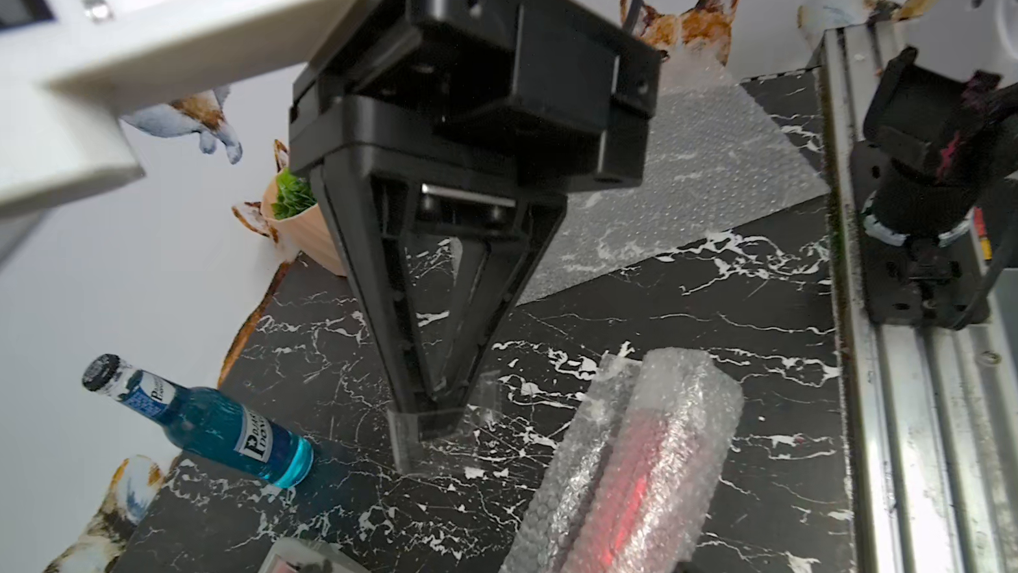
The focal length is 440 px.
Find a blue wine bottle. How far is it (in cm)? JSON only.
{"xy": [209, 424], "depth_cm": 37.6}
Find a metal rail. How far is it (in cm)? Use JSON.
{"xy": [902, 431], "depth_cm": 31.4}
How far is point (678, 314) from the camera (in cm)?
42.2
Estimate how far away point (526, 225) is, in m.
0.127
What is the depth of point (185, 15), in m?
0.076
